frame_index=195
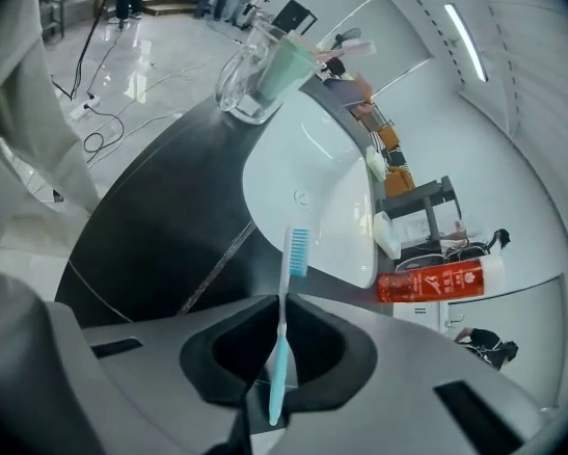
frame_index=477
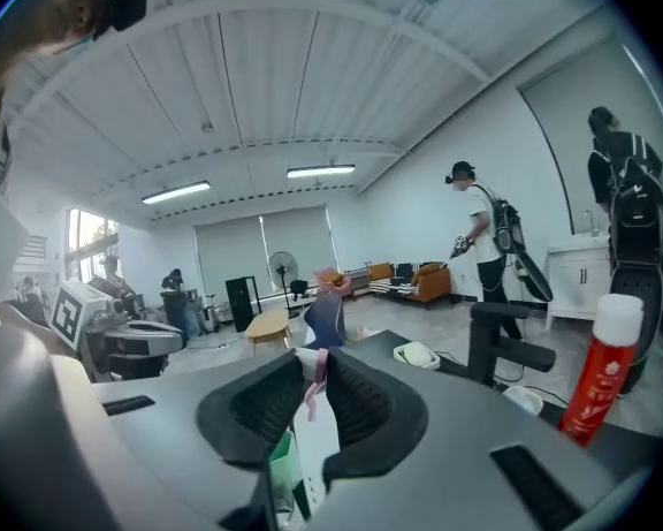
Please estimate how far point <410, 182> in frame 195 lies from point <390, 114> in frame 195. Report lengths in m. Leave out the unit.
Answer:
2.20
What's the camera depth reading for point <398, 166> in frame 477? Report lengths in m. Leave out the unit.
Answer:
3.15
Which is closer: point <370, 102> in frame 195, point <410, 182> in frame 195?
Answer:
point <410, 182> in frame 195
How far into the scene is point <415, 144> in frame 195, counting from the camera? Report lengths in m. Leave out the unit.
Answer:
2.52
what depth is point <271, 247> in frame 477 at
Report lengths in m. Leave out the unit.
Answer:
4.09
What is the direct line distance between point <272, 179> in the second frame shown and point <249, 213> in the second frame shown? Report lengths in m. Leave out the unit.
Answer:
1.16
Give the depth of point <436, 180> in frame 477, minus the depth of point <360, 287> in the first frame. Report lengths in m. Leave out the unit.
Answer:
2.24
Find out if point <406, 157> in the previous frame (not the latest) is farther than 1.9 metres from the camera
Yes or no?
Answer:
Yes.
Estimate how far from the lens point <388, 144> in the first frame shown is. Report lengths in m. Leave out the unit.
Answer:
2.93
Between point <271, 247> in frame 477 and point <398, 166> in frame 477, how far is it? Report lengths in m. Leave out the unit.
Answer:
3.39
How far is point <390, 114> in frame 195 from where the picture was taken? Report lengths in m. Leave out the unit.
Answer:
2.88
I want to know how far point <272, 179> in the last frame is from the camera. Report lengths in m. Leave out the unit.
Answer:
3.21
